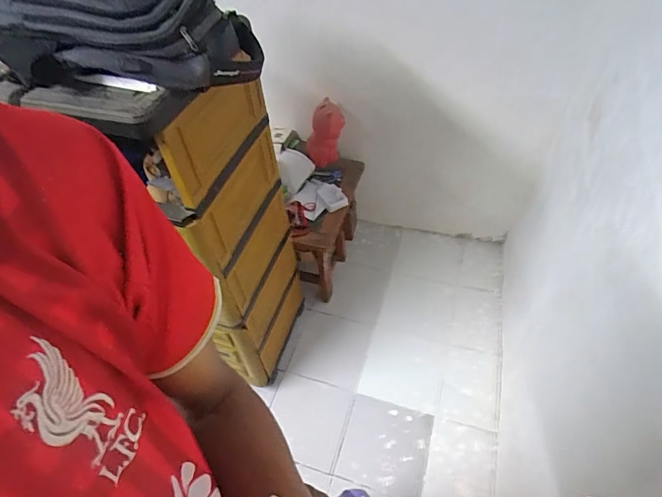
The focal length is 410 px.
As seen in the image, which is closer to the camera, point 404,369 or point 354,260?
point 404,369

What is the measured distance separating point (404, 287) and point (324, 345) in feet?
1.603

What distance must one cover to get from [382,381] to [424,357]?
209 mm

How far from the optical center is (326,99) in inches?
65.58

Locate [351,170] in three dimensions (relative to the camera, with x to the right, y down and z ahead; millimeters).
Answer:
(92, -345, 1804)

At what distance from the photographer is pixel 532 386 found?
149.6 centimetres

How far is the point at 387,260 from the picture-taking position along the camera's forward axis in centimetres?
202.8

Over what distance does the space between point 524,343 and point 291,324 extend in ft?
3.137

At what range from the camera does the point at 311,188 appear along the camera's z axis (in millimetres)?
1738

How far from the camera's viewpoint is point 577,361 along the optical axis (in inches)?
57.94

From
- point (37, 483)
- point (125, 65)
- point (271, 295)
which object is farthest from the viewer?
point (271, 295)

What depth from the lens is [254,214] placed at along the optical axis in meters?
1.134

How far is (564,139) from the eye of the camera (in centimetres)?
160.7

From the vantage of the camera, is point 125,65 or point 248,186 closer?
point 125,65

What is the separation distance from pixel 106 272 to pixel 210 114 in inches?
25.67

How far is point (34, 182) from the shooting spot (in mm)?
181

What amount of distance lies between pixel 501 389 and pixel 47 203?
1659 mm

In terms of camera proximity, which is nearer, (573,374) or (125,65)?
(125,65)

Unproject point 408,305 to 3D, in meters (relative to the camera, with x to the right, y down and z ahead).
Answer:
(0.354, 0.262, 1.878)

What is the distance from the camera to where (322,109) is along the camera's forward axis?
1.669m

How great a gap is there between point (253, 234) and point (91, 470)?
96.6 centimetres

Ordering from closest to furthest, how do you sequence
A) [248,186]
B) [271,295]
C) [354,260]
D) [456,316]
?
1. [248,186]
2. [271,295]
3. [456,316]
4. [354,260]

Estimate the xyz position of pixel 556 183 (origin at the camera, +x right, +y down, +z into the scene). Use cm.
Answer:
(97.5, -28.0, 177.5)
